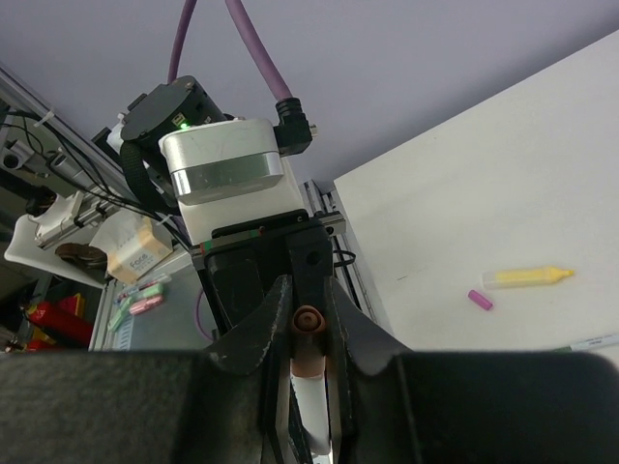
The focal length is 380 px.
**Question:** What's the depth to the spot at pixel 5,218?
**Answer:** 2134 millimeters

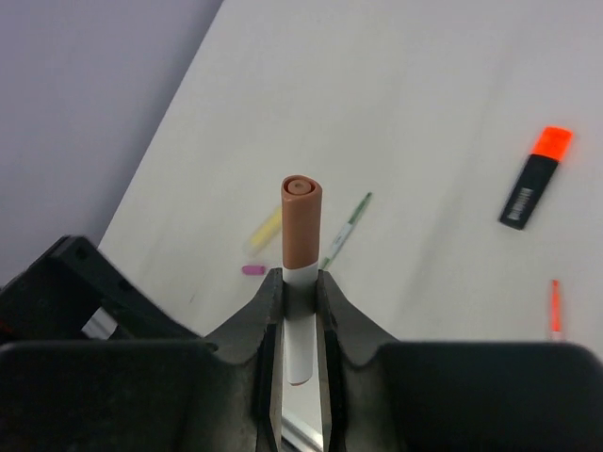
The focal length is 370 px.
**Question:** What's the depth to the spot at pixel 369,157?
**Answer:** 458 millimeters

